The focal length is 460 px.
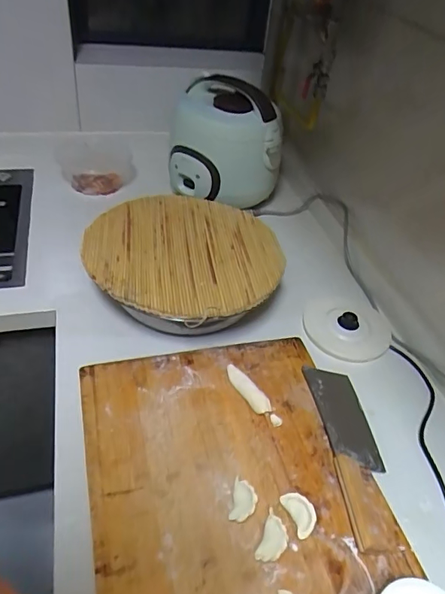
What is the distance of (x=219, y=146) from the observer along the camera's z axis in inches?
38.53

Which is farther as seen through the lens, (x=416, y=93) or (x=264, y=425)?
(x=416, y=93)

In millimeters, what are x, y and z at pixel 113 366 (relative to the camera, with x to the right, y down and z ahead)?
(-163, 104, 681)

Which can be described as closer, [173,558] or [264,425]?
[173,558]

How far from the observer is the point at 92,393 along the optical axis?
0.638m

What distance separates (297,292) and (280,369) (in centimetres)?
34.3

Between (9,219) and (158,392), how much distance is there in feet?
2.389

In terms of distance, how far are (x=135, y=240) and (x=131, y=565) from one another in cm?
49.3

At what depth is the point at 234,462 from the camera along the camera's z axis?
0.589m

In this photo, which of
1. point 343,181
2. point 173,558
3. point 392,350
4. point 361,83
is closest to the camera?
point 173,558

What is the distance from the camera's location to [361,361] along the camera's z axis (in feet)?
2.504

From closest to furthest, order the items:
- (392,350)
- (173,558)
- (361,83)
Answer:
(173,558)
(392,350)
(361,83)

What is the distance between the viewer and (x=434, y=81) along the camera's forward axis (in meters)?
0.917

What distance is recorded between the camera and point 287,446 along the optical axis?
611 mm

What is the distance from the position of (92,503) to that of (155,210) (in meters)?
0.529

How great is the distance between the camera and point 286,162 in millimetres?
1007

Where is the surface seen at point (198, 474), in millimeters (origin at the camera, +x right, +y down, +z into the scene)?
(-30, 224, 574)

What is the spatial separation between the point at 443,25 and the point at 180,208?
60.5 centimetres

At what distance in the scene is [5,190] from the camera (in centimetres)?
109.9

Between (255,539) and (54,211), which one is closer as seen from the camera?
(255,539)

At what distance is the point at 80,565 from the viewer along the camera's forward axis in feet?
1.784

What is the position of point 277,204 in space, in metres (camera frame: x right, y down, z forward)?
(0.132, -0.222, 1.092)

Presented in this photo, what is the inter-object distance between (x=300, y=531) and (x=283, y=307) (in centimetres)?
56.3
